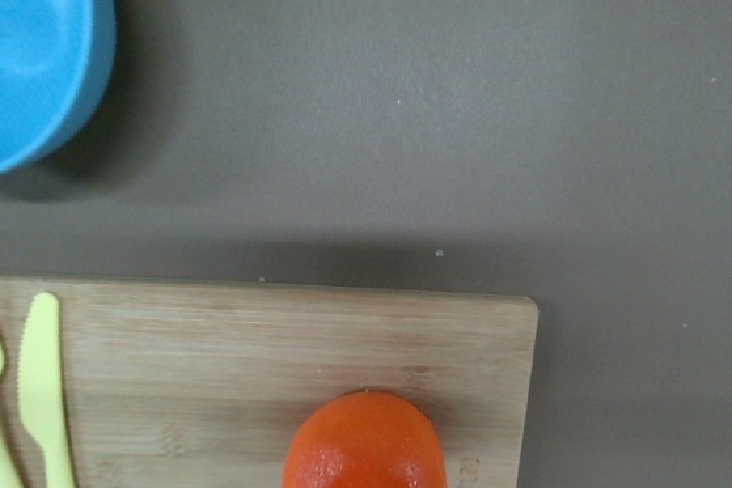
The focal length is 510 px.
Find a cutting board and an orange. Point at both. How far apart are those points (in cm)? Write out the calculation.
Cutting board: pixel (195, 381), depth ≈ 25.1 cm
Orange: pixel (364, 480), depth ≈ 20.5 cm
Offset across the image ≈ 9.2 cm
Depth offset = 25.1 - 20.5 = 4.6 cm
Distance = √(offset across the image² + depth offset²) = √(9.2² + 4.6²) = 10.3 cm
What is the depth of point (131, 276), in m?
0.250
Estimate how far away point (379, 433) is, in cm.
21.4
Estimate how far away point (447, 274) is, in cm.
25.4
